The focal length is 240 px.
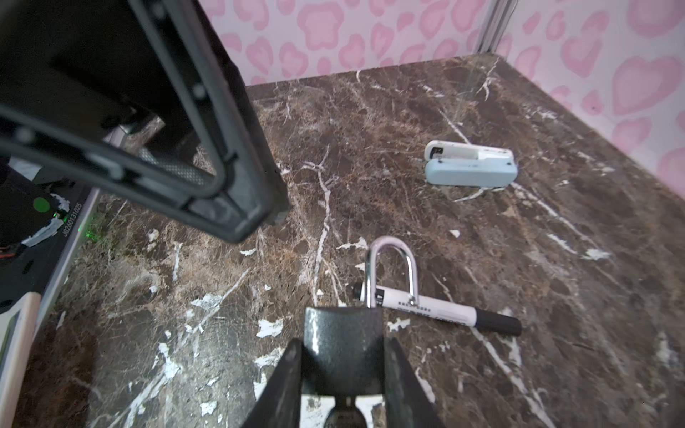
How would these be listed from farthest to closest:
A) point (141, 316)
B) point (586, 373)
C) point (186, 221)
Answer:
1. point (141, 316)
2. point (586, 373)
3. point (186, 221)

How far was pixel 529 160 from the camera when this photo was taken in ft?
1.080

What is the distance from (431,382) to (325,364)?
0.153 m

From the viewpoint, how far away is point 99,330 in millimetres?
218

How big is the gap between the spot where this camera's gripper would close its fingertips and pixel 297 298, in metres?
0.145

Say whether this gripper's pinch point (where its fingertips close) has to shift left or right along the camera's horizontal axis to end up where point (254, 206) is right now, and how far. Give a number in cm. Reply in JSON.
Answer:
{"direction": "left", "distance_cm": 2.1}

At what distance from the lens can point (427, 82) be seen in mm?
448

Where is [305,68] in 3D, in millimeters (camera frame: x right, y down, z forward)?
(-77, -296, 518)

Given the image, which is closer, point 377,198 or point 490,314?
point 490,314

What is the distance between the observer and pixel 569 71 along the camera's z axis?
41.3 cm

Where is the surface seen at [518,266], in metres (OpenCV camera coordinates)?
(0.182, 0.049, 0.245)

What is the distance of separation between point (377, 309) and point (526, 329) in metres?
0.200

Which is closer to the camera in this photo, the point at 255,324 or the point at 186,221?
the point at 186,221

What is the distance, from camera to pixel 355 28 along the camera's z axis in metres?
0.484

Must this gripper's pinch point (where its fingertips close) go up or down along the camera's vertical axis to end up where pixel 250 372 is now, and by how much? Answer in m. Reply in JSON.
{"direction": "down", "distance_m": 0.072}

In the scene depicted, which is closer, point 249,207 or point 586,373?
point 249,207

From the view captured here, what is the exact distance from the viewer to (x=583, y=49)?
389 mm

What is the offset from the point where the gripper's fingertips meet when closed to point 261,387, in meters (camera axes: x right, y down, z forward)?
(-0.063, 0.080, 0.098)

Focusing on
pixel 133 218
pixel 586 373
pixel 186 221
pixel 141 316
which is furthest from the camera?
pixel 133 218

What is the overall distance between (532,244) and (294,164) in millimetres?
297

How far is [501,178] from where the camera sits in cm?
28.8

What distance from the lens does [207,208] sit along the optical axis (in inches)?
2.40

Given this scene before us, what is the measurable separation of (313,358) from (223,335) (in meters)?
0.167

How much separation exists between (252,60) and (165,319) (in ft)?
1.526

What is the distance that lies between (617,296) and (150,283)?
17.92 inches

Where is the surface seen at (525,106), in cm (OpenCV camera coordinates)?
(30.9, -16.9, 40.0)

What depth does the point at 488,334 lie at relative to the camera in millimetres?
211
